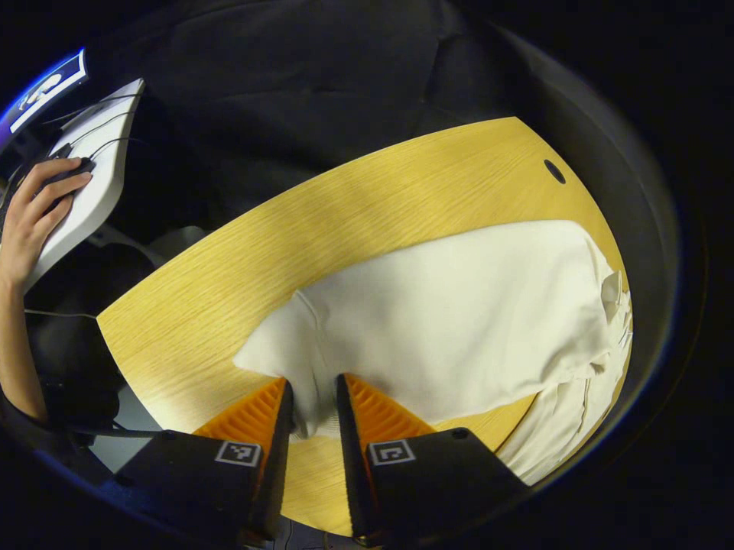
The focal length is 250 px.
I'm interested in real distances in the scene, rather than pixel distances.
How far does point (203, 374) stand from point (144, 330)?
0.184 ft

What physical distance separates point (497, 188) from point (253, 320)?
0.27 metres

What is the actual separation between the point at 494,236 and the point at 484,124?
0.25 meters

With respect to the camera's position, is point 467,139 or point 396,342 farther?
point 467,139

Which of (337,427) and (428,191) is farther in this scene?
(428,191)

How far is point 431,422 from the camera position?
0.14 metres

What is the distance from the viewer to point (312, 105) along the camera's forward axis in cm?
45.8

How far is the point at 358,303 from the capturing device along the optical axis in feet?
0.48

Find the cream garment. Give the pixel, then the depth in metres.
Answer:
(459, 312), 0.163 metres

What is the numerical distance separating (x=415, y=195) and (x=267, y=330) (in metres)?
0.16

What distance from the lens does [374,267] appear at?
6.00 inches

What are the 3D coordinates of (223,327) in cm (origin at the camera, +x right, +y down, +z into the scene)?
(-8.5, 3.6, 12.6)

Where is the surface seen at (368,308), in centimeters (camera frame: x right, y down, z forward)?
(0.1, 2.3, 14.7)

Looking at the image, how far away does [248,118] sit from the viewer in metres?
0.44

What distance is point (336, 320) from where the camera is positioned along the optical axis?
0.14 meters

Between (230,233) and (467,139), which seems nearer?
(230,233)

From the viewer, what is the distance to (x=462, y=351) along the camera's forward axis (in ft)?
0.52

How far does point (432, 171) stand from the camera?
20.1cm
